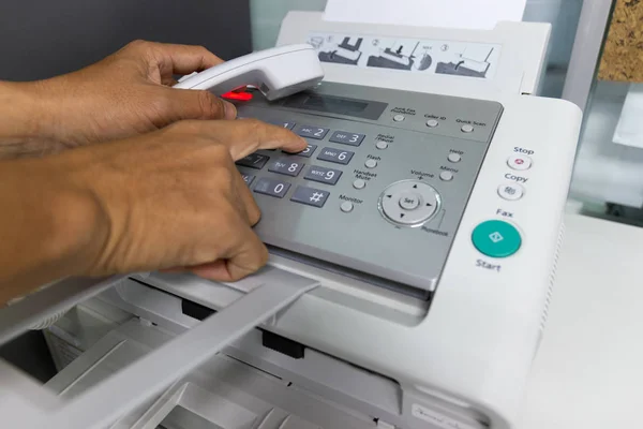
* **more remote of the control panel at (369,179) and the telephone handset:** The telephone handset.
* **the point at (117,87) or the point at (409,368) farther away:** The point at (117,87).
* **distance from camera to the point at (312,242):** 0.515 m.
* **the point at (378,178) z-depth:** 0.544 m.
